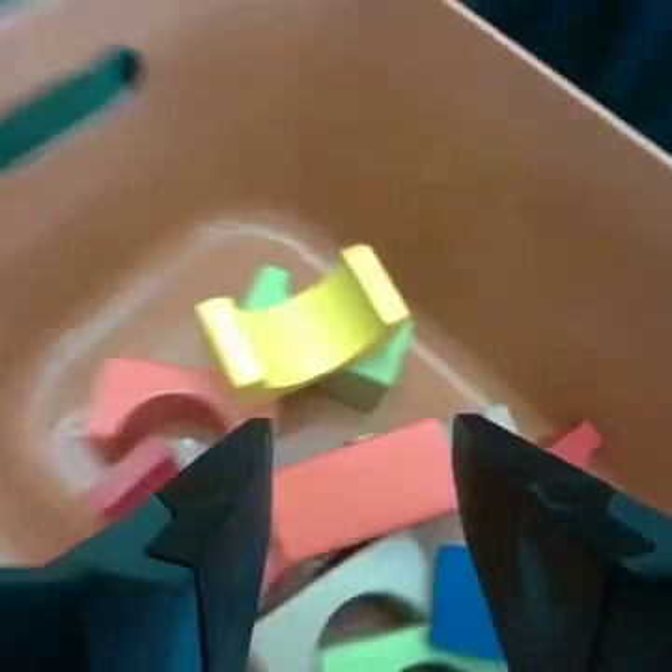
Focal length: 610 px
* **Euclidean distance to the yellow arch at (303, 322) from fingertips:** 82 millimetres
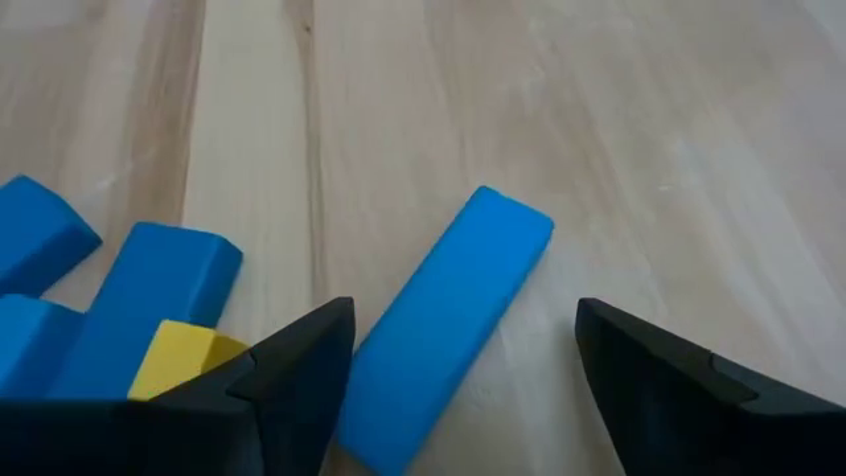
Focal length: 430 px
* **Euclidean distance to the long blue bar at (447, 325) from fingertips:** 8 millimetres
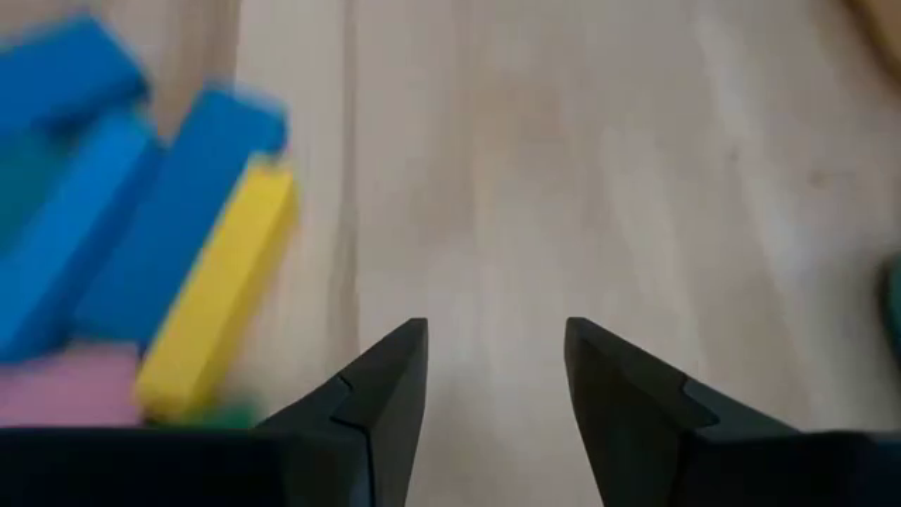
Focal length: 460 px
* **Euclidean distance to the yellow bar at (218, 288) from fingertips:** 82 millimetres
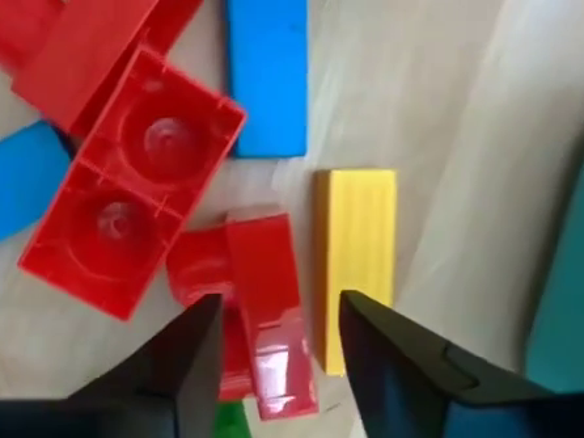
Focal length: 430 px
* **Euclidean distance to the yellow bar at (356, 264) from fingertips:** 53 millimetres
